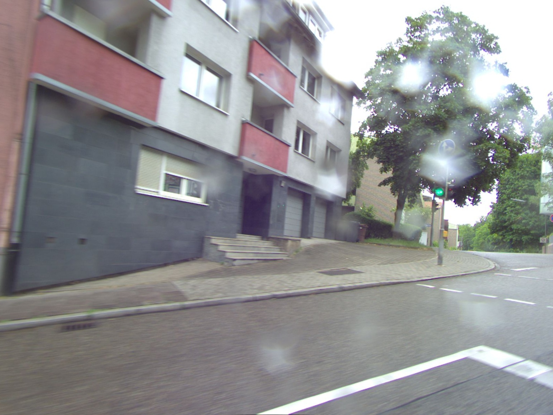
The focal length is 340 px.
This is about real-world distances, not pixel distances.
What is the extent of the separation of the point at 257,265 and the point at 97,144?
16.6 feet

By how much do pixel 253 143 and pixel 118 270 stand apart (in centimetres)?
576

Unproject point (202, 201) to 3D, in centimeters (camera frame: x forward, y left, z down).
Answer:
(1034, 225, -18)

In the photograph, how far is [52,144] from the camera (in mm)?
6758

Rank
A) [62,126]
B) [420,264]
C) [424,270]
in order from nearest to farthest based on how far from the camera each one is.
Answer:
[62,126], [424,270], [420,264]

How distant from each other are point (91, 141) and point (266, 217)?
709 cm

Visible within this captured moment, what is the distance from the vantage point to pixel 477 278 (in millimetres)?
9001

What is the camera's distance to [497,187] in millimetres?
57776

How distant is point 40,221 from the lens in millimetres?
6599

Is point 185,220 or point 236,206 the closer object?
point 185,220

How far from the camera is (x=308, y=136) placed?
15.9m

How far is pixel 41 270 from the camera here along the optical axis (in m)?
6.60

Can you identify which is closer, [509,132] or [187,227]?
[187,227]

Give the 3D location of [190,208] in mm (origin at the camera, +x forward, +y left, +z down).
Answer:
(9832, 2496, 27)

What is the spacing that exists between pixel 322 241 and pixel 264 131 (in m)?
5.41

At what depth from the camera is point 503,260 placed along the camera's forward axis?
14101mm

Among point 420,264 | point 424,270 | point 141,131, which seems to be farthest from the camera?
point 420,264

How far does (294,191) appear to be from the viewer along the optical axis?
614 inches

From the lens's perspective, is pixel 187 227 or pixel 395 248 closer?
pixel 187 227

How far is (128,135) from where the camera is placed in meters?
8.09

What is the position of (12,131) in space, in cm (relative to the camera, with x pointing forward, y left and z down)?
(635, 493, -137)

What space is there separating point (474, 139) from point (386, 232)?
29.1ft

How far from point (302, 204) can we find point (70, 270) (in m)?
10.6
